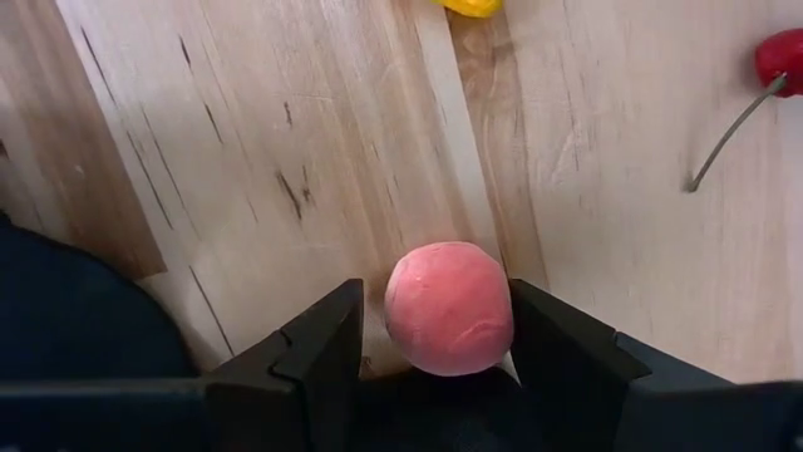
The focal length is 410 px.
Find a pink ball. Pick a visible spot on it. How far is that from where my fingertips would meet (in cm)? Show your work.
Where the fingertips would meet: pixel (441, 300), depth: about 11.0 cm
Pink ball: pixel (447, 295), depth: about 9.5 cm
Forward = object depth - fingertip depth = 9.5 - 11.0 = -1.5 cm
Right of the fingertips: about 0.0 cm
Down from the fingertips: about -0.4 cm
Total distance = sqrt(forward^2 + right^2 + down^2) = sqrt((-1.5)^2 + 0.0^2 + (-0.4)^2) = 1.6 cm
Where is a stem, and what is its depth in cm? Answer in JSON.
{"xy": [779, 82], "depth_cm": 10.6}
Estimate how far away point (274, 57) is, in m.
0.101
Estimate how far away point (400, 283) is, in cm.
10.0
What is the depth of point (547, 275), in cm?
12.0
